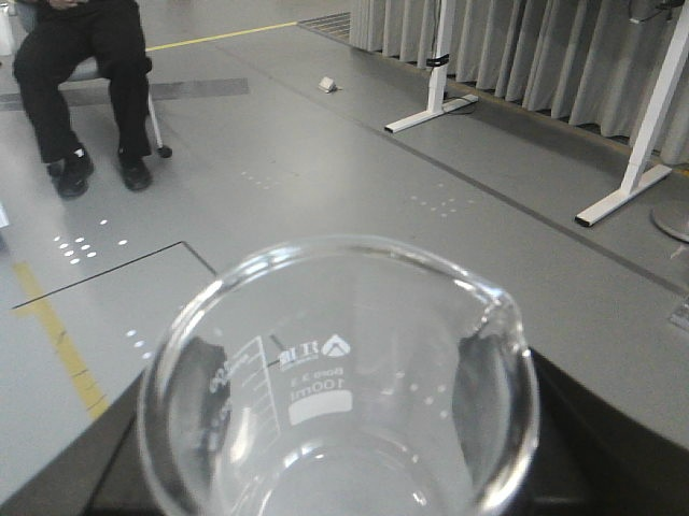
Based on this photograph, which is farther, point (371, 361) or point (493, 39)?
point (493, 39)

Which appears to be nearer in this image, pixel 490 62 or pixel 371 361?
pixel 371 361

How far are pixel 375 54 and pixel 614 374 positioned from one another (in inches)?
107.97

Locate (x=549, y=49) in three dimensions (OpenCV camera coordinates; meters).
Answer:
(0.996, -0.921, 2.595)

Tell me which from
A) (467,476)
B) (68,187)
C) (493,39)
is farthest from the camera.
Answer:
(493,39)

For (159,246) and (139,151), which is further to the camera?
(139,151)

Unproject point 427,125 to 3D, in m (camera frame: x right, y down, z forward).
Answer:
(0.430, -0.586, 2.714)

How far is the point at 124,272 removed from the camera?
68.87 inches

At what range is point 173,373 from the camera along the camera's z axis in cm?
9.5

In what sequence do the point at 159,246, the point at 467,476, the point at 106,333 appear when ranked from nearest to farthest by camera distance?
1. the point at 467,476
2. the point at 106,333
3. the point at 159,246

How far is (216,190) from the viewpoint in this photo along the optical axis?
2171mm

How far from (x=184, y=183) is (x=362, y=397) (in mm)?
2215

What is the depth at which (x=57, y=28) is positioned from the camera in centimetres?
195.9

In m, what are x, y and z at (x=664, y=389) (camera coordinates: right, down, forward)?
(0.842, 0.394, 1.407)

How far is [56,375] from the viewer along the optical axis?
1408 mm

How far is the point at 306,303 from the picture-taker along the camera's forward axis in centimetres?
11.5

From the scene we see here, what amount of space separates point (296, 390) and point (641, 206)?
2.333 m

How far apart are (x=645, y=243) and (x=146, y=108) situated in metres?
1.941

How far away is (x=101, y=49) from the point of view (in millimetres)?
2001

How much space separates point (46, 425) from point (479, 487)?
57.53 inches

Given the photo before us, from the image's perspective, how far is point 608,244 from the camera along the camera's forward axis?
6.296 ft

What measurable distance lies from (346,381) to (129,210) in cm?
209.9

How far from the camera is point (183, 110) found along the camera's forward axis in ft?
9.250
